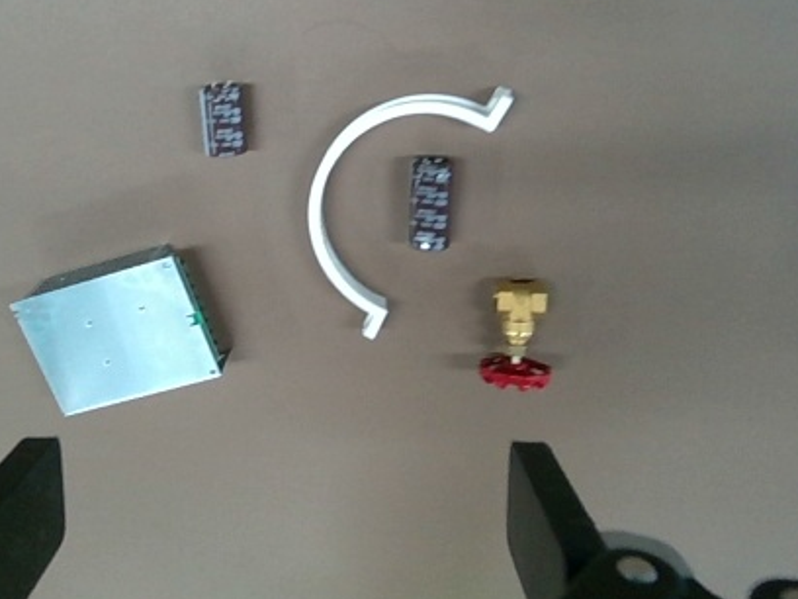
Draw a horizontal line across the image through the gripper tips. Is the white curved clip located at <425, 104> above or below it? In the image, the white curved clip located at <425, 104> is above the gripper tips.
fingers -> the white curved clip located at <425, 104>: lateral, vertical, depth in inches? The three-part move needed to put the fingertips on the white curved clip located at <425, 104> is 2.8 inches right, 3.6 inches up and 13.4 inches forward.
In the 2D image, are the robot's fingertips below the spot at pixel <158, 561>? No.
